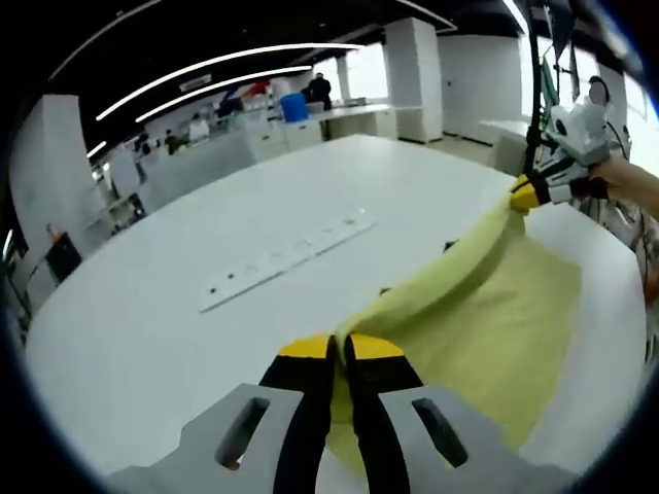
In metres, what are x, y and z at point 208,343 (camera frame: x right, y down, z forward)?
(-0.146, 0.114, 0.194)

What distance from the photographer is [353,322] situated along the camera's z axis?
0.402ft

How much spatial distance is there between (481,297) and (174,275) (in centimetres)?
43.6

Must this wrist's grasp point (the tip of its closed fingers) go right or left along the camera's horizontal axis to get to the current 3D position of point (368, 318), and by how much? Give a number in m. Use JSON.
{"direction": "right", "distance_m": 0.020}

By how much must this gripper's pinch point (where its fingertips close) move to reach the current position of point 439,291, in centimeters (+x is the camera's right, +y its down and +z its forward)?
(7.7, -1.3, 2.3)

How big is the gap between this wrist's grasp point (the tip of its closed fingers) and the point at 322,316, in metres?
0.096

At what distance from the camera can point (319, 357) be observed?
0.274 ft

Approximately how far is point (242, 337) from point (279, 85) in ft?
22.314

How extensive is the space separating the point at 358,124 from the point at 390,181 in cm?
265.9

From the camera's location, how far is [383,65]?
3761 millimetres

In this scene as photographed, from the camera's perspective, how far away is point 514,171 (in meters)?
1.369

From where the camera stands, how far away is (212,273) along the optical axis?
0.289 metres

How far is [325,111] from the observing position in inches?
116.49

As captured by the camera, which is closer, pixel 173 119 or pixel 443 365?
pixel 443 365

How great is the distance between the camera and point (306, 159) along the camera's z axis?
69.4 cm

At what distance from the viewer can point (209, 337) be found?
7.89 inches

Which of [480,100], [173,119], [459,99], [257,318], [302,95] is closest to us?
[257,318]

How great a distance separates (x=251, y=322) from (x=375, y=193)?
32.2 cm

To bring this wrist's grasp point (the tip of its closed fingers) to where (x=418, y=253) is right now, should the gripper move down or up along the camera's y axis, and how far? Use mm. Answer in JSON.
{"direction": "up", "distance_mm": 34}

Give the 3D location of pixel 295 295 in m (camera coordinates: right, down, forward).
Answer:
(-0.050, 0.063, 0.242)

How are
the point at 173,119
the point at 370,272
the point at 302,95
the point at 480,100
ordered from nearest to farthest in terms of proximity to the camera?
the point at 370,272, the point at 302,95, the point at 480,100, the point at 173,119

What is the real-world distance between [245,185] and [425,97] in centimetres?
398.6

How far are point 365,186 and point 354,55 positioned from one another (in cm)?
598.0

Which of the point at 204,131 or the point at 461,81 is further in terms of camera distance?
the point at 204,131

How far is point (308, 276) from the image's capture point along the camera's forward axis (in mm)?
265

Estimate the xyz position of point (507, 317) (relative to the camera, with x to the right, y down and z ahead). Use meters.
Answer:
(0.163, 0.074, 0.156)
